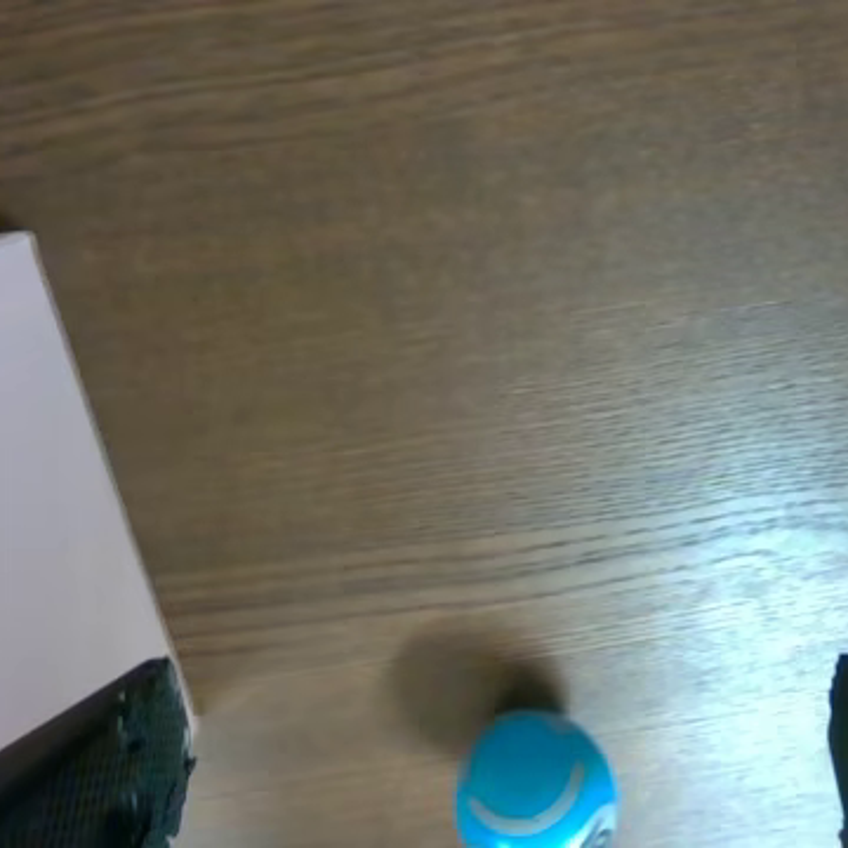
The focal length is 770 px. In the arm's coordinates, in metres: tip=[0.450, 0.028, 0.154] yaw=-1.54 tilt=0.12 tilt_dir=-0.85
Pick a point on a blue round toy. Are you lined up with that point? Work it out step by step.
Blue round toy: at (538, 797)
Spot straight below the gripper: (442, 359)
Offset right in the picture ≈ 0.028 m
Offset up in the picture ≈ -0.138 m
Picture right, in the arm's axes = (cos(yaw), sin(yaw)) = (cos(-1.54), sin(-1.54)) = (0.031, -1.000)
Picture up, in the arm's axes = (-sin(yaw), cos(yaw)) = (1.000, 0.031)
Move = offset right · picture right + offset up · picture up = 0.028 · (0.031, -1.000) + (-0.138) · (1.000, 0.031) = (-0.137, -0.032) m
New position = tip + move = (0.450, 0.028) + (-0.137, -0.032) = (0.313, -0.004) m
Length of the move = √((-0.137)² + (-0.032)²) = 0.141 m
Lined up (within 0.02 m)? 0.141 ≥ 0.02, so no
